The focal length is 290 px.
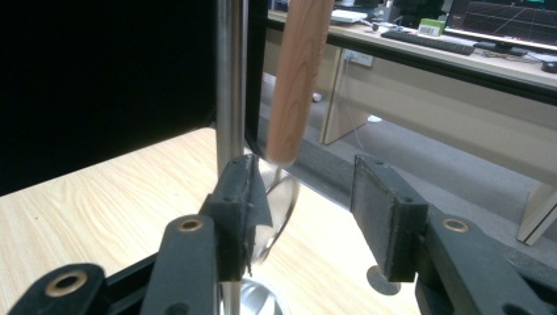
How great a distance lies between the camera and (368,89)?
1.783 m

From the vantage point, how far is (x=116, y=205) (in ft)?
1.604

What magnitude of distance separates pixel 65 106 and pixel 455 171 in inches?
91.63

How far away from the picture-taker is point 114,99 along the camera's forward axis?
740mm

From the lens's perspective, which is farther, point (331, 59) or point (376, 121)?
point (376, 121)

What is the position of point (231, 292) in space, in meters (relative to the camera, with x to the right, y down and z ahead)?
(-0.047, 0.138, 0.291)

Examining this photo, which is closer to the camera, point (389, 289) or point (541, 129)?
point (389, 289)

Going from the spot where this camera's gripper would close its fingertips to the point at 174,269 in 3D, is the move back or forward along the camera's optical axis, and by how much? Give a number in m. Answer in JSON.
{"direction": "back", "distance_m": 0.058}

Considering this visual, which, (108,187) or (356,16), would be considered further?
(356,16)

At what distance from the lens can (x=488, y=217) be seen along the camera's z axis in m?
1.738

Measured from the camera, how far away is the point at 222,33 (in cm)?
15.4

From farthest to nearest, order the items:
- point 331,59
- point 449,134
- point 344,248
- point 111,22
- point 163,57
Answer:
point 331,59, point 449,134, point 163,57, point 111,22, point 344,248

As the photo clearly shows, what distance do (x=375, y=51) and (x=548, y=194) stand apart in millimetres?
1197

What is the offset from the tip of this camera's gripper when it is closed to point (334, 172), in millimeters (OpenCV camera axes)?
(374, 99, 1832)

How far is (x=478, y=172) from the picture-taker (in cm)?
212.0

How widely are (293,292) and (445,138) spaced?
5.113 feet

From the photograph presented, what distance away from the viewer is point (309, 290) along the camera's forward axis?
389 millimetres

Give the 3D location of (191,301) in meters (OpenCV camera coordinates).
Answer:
(-0.015, 0.024, 0.048)

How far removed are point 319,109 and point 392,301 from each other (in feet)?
7.888

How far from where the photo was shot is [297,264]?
1.385 feet

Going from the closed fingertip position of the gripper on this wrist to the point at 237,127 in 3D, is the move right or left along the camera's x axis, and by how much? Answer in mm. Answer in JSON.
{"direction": "left", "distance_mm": 35}

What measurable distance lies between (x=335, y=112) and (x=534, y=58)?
44.60 inches

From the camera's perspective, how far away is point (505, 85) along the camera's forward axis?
89.6cm

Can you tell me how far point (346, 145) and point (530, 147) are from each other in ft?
3.669

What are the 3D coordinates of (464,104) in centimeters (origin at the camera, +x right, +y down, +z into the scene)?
(96.7, -27.4, 147.1)

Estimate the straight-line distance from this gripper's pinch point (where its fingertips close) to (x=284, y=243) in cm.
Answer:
36.3

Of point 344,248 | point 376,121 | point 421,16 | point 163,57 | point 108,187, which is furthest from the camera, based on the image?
point 376,121
